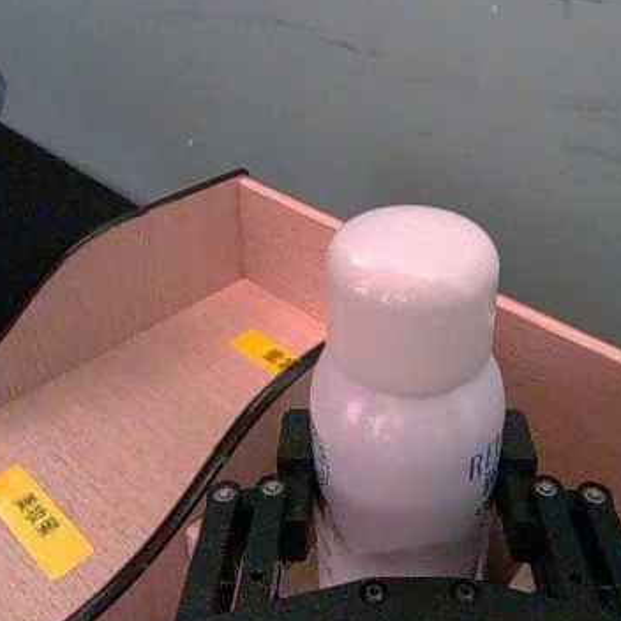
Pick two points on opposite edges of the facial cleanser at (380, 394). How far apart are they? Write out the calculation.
Physical size ≈ 3.9 cm
Edges: (309, 398), (503, 388)
Size in pixels = √((503 − 309)² + (398 − 388)²) = 194 px
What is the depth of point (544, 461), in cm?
25.0
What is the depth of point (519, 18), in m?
0.289
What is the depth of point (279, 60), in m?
0.398
